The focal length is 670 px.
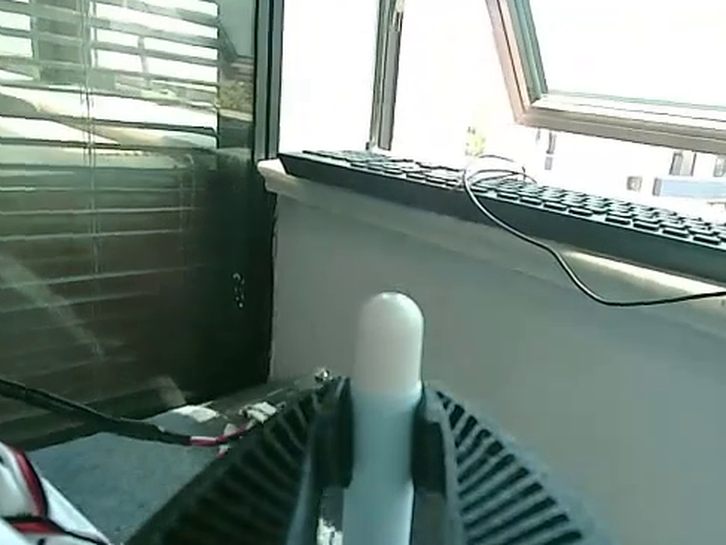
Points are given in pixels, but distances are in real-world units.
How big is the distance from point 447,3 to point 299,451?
865 millimetres

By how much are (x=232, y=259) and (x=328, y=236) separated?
13.7 cm

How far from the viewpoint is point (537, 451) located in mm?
550

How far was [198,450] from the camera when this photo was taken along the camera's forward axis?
2.249 ft

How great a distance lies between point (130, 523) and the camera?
0.579 m

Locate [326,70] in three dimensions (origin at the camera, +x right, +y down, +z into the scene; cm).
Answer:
(-4.2, -23.2, 78.0)

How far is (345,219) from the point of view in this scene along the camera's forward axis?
0.681 m

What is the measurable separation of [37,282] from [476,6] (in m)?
0.643

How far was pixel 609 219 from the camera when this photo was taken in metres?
0.446

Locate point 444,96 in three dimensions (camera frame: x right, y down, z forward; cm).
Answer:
(11.1, -24.2, 91.2)

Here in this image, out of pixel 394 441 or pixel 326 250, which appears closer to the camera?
pixel 394 441

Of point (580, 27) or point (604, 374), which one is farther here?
point (580, 27)

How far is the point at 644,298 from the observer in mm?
415

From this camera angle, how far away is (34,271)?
2.167ft

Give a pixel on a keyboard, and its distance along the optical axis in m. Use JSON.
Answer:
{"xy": [557, 203], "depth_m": 0.489}

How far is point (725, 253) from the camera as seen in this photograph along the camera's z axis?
0.392 metres

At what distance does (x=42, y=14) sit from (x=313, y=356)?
1.378 feet
